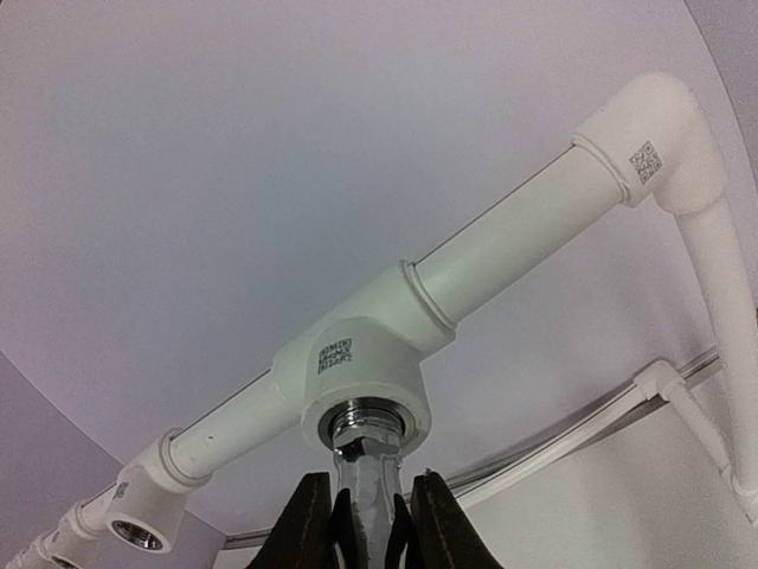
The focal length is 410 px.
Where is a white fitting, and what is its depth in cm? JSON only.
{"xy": [540, 216], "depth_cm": 11.7}
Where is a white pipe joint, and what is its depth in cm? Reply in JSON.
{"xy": [146, 509], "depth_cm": 15.8}
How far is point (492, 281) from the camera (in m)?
0.123
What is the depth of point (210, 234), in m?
0.410
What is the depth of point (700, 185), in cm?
11.0
